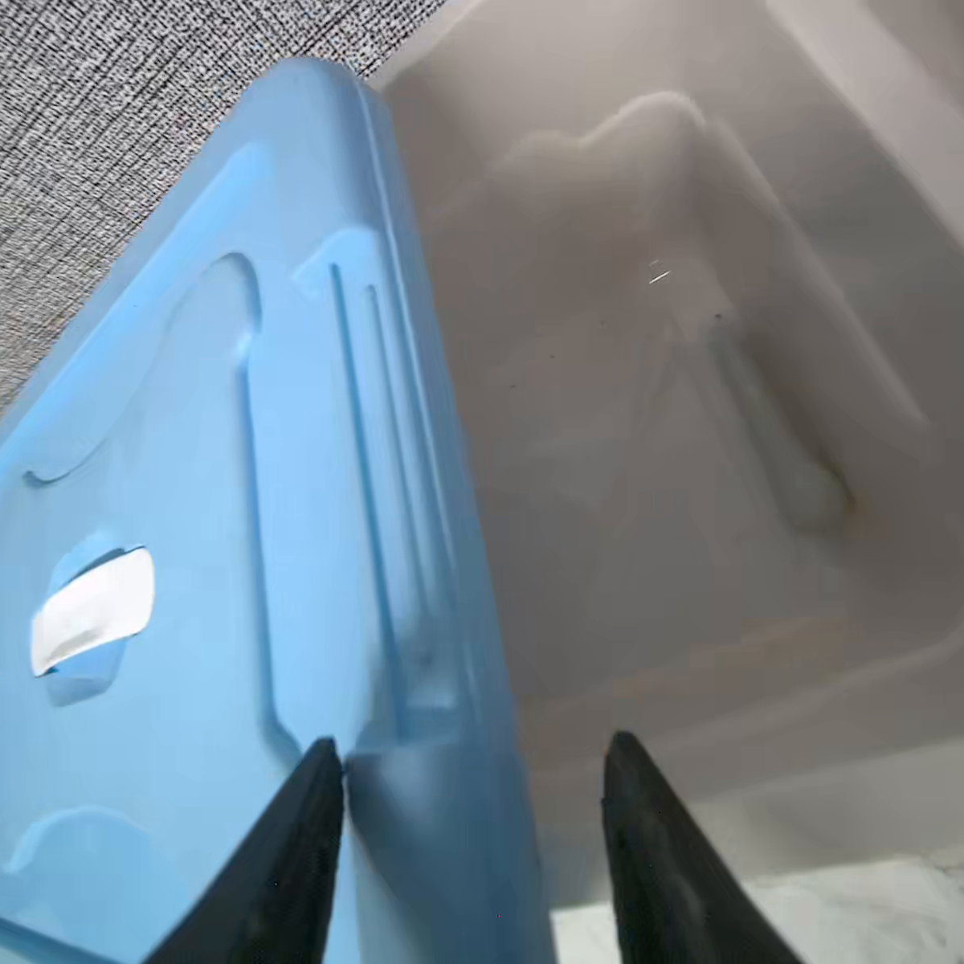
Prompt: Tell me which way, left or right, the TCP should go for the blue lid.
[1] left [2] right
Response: [1] left

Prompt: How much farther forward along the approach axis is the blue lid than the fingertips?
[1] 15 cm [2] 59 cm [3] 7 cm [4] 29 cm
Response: [3] 7 cm

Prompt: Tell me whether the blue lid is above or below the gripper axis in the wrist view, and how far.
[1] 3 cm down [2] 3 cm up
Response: [2] 3 cm up

